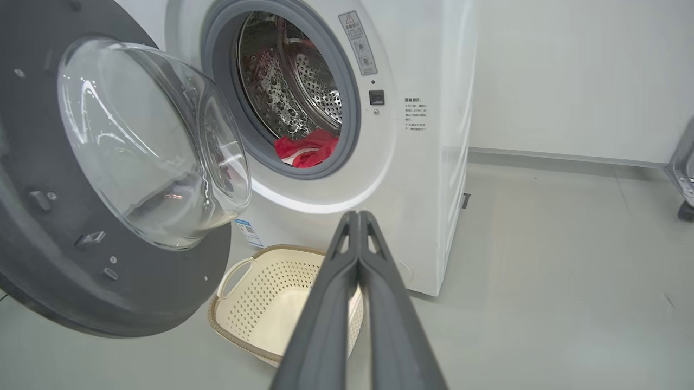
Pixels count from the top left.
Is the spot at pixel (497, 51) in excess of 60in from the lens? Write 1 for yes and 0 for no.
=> 0
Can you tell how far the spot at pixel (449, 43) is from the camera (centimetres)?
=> about 30.4cm
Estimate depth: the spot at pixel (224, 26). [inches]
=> about 17.1in
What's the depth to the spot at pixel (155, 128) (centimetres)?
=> about 28.1cm
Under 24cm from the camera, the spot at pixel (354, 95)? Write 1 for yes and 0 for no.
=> 0
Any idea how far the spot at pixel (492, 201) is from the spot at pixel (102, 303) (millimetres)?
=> about 937mm
